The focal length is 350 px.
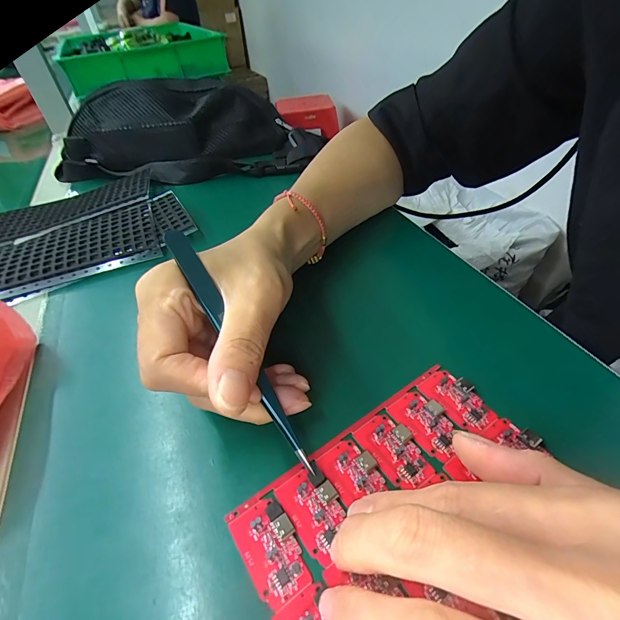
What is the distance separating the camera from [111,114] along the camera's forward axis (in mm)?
422

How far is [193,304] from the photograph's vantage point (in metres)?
0.161

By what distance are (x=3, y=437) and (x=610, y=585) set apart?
0.246 metres

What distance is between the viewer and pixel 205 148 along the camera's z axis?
43.9cm

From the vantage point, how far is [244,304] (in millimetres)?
157

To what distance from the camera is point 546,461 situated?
5.20 inches

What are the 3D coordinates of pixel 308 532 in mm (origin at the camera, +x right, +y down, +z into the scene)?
(-1, 90, 143)

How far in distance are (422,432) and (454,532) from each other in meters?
0.082

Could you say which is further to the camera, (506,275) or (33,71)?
(506,275)

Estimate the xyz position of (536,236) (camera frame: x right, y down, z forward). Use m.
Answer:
(0.450, -0.146, 0.700)

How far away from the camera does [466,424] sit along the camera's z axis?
17.2 centimetres

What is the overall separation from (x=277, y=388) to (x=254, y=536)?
6.0 cm

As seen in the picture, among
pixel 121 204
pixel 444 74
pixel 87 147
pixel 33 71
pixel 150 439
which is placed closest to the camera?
pixel 150 439

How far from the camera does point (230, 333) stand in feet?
0.486

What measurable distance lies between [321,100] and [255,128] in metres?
1.494

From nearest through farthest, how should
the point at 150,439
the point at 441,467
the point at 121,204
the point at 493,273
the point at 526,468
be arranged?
1. the point at 526,468
2. the point at 441,467
3. the point at 150,439
4. the point at 121,204
5. the point at 493,273

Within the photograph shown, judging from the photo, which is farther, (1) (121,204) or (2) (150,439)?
(1) (121,204)

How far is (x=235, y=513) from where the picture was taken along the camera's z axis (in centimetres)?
15.0

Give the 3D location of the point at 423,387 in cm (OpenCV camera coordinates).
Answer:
(6.1, 4.2, 18.9)

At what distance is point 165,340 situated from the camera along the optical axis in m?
0.145

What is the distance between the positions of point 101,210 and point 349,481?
34.0cm

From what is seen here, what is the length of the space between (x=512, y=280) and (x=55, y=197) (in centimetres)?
80.1

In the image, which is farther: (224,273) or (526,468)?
(224,273)
